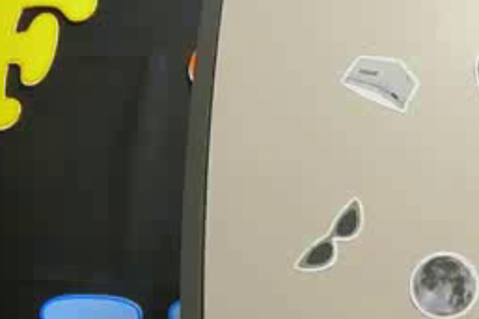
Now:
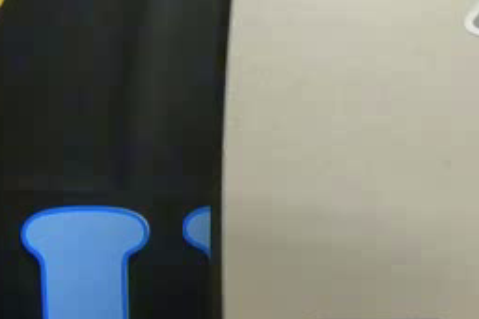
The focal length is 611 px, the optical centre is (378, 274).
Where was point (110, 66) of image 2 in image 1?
[109, 182]
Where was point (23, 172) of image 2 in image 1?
[40, 264]
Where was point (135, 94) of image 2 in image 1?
[129, 205]
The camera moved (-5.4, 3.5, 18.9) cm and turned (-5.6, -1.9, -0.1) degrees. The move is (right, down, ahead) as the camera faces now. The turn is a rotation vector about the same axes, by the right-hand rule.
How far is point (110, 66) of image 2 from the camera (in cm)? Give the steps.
In image 1: (109, 182)
Lens distortion: too large to triangulate
Depth ≈ 57.6 cm
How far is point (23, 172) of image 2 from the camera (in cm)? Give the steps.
In image 1: (40, 264)
Lens distortion: too large to triangulate
Depth ≈ 58.5 cm
